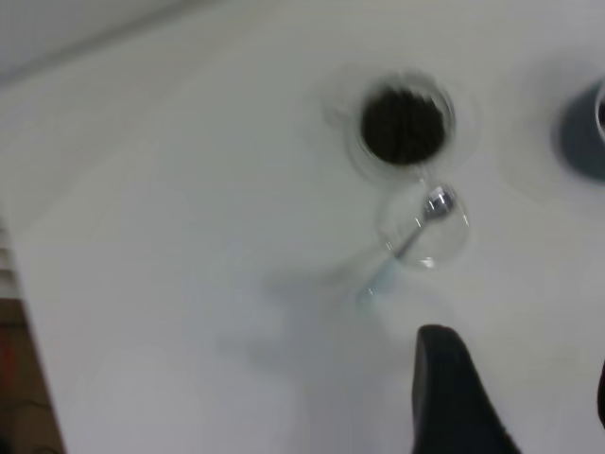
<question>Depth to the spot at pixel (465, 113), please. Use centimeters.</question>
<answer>58.8</answer>
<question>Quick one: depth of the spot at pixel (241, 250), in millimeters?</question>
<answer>600</answer>
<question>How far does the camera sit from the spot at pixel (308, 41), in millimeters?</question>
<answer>611</answer>
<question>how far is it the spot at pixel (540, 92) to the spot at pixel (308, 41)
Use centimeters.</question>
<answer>24.0</answer>
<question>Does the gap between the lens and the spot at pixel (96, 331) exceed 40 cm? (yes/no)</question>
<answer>Yes.</answer>
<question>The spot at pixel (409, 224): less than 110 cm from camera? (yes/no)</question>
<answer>Yes.</answer>
